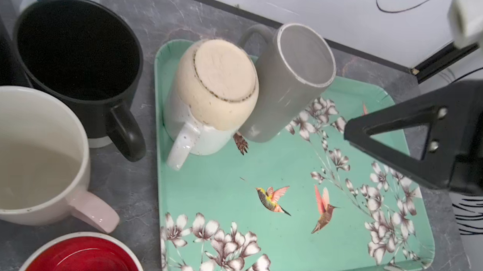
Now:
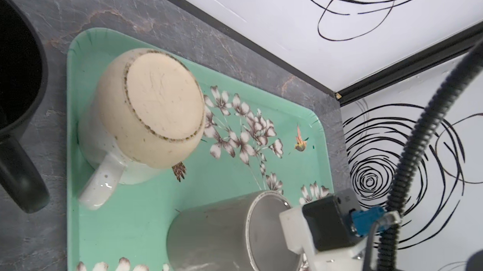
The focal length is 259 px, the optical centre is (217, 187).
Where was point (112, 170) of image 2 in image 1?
[189, 133]
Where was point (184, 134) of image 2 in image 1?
[240, 96]
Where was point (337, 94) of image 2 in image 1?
[414, 70]
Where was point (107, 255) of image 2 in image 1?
[187, 209]
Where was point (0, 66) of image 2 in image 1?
[114, 69]
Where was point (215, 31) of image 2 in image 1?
[270, 28]
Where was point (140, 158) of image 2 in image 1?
[207, 122]
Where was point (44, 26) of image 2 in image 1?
hidden
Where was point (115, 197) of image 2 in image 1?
[191, 165]
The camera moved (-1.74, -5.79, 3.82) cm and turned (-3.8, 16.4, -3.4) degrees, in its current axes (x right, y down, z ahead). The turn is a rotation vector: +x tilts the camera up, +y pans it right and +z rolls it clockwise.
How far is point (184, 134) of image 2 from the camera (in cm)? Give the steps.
Same point in image 1: (240, 96)
Lens distortion: small, but non-square pixels can throw off triangulation
Depth: about 19.9 cm
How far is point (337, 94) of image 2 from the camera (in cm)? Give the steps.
Same point in image 1: (414, 70)
Lens distortion: small, but non-square pixels can throw off triangulation
Depth: about 66.7 cm
